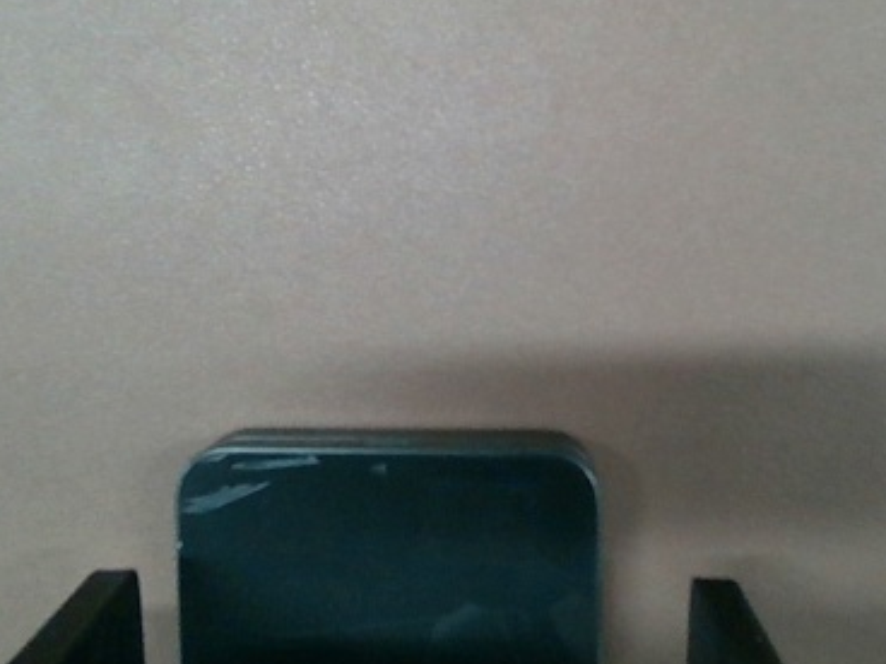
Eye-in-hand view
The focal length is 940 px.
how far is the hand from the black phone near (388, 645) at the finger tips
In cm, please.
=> It's 1.0 cm.
